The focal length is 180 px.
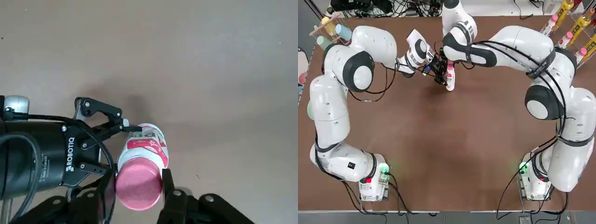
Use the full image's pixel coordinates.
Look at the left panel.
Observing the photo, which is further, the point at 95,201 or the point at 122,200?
the point at 122,200

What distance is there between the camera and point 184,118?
340mm

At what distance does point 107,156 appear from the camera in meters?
0.19

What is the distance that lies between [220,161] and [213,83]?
0.493 ft

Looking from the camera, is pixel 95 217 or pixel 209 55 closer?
pixel 95 217

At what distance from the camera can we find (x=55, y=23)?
327mm

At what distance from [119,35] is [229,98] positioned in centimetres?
23.3

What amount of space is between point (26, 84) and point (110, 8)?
212 mm

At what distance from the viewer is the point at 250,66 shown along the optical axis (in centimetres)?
32.6

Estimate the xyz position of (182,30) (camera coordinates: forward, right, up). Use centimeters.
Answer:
(32.1, 5.8, 14.8)

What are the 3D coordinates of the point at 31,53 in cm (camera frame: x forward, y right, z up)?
(33.4, -22.0, 11.0)

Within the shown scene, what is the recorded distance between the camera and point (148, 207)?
14.7cm

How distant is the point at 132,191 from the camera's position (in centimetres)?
14.8

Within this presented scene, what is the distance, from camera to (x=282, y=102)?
0.33 meters

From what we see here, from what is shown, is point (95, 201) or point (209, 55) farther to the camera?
point (209, 55)

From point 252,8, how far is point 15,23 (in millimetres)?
427

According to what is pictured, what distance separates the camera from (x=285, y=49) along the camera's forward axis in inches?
12.62
